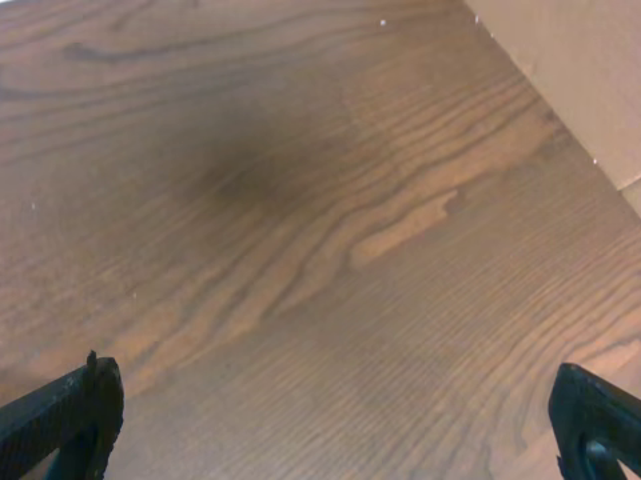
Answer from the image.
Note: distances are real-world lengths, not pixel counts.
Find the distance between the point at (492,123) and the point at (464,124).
Roughly 3cm.

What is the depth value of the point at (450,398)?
It's about 32cm away.

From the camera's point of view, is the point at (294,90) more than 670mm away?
Nope.

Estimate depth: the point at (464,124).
About 41cm.

